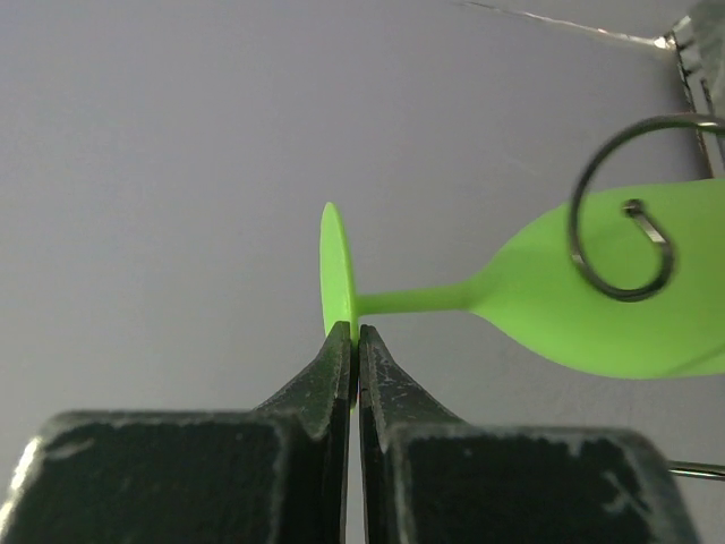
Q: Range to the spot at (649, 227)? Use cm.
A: About 14.3 cm from the camera.
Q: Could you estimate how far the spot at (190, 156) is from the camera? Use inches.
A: The depth is 11.4 in.
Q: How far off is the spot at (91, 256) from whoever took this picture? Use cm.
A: 25.8 cm.
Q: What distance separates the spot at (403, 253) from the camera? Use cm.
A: Depth: 32.1 cm.
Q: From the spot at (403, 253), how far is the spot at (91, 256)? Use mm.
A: Looks like 199 mm.
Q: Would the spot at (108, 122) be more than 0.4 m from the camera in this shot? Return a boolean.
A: false
